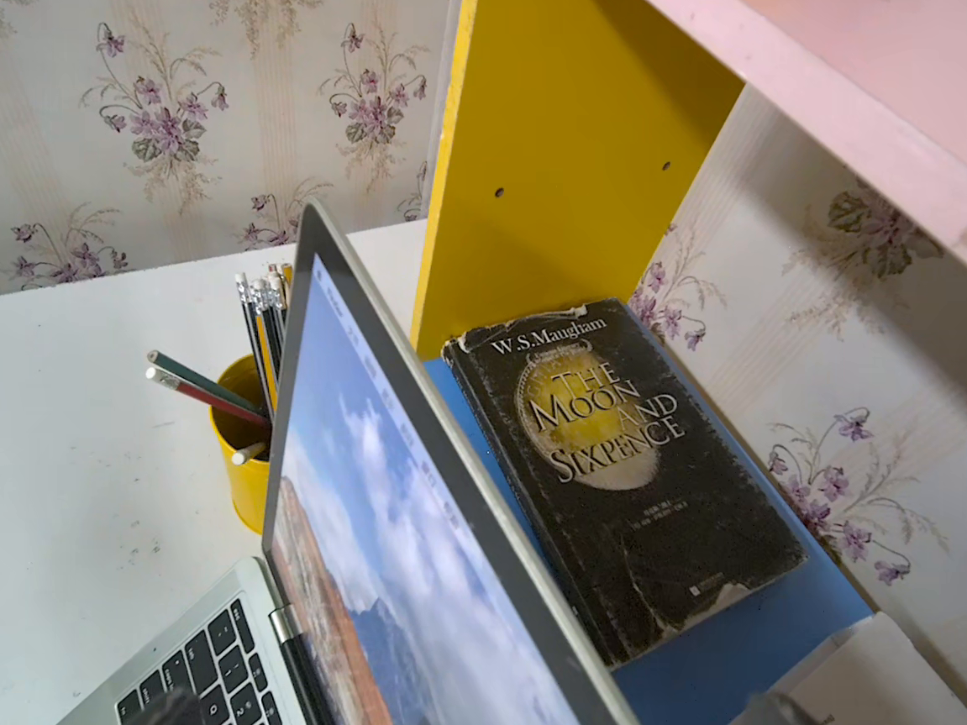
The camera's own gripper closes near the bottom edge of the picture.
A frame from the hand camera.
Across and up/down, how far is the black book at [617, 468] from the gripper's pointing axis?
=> It's 9.9 cm right and 10.8 cm down.
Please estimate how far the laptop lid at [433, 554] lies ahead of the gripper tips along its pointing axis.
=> It's 4.8 cm.
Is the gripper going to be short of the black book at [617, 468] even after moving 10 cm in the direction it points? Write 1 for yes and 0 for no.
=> 1
